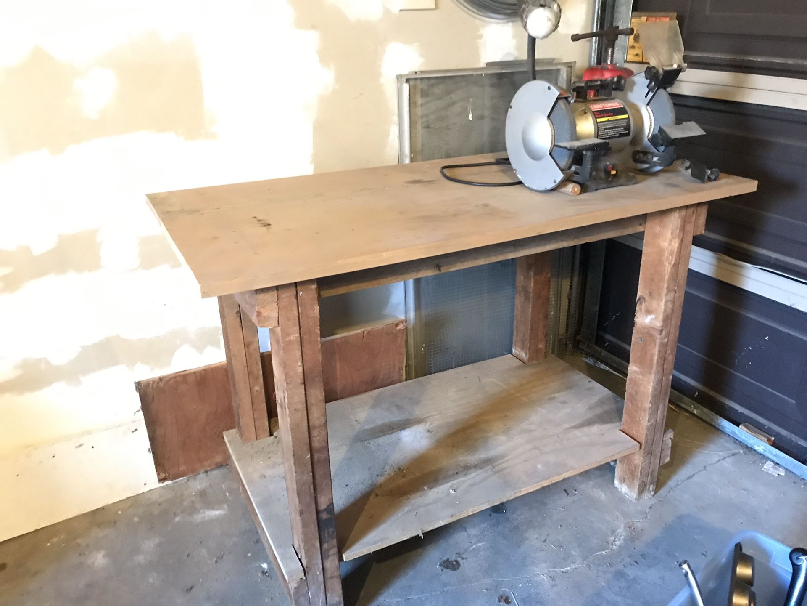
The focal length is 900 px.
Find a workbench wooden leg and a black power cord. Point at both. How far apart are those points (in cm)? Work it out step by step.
Workbench wooden leg: pixel (655, 344), depth ≈ 212.3 cm
Black power cord: pixel (474, 166), depth ≈ 220.2 cm
Offset across the image ≈ 60.5 cm
Depth offset = 220.2 - 212.3 = 7.9 cm
Distance = sqrt(offset across the image^2 + depth offset^2) = sqrt(60.5^2 + 7.9^2) = 61.0 cm
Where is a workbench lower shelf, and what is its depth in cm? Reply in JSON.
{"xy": [441, 453], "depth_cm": 218.4}
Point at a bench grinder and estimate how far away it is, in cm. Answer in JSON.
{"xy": [599, 124], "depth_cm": 194.3}
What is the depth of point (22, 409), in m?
2.185
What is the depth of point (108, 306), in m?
2.201
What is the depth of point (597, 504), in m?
2.304
